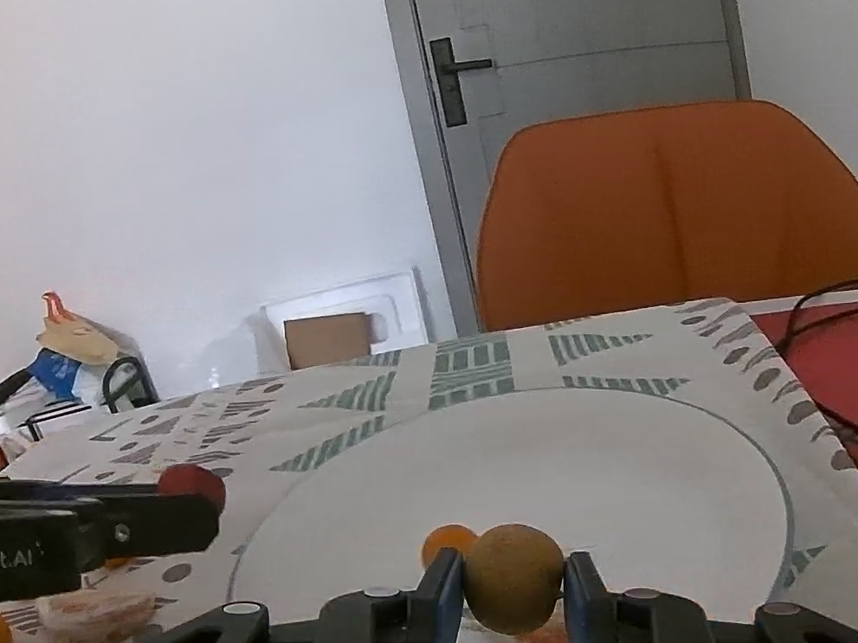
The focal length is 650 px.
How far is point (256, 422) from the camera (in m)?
0.45
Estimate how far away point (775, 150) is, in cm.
69.0
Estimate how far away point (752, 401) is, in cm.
33.3
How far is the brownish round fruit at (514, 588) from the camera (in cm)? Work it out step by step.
True span ~ 2.4 cm
Edges: (514, 524), (514, 635)
Apparent span = 635 - 524 = 111 px
Depth = focal length * true span / apparent span = 650 * 2.4 / 111 = 14.1 cm
